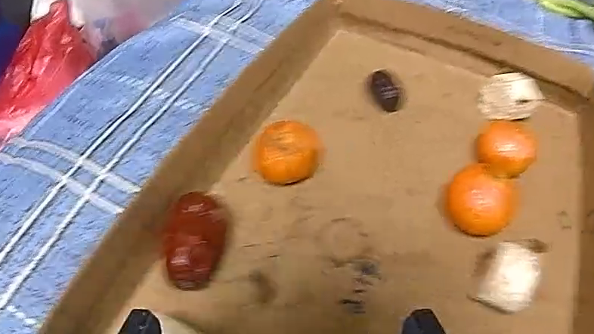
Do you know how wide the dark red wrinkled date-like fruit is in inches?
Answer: 1.0 inches.
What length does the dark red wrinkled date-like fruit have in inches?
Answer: 1.6 inches.
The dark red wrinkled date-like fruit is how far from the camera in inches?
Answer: 7.5 inches.
